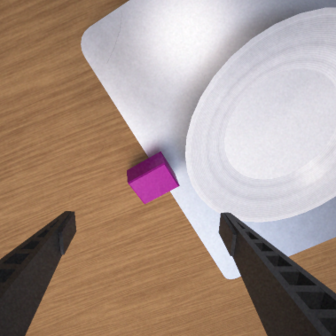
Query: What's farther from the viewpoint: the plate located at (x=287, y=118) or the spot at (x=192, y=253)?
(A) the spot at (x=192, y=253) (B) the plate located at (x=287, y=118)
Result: (A)
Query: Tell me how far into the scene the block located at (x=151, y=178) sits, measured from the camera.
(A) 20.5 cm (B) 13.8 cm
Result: (A)
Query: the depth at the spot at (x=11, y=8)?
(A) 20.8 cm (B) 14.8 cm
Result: (B)
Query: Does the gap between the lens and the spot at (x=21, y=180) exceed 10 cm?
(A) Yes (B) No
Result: (A)
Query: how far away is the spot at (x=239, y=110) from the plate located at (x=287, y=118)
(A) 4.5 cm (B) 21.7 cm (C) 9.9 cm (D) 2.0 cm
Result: (A)
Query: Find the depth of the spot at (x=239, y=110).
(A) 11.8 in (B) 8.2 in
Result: (B)
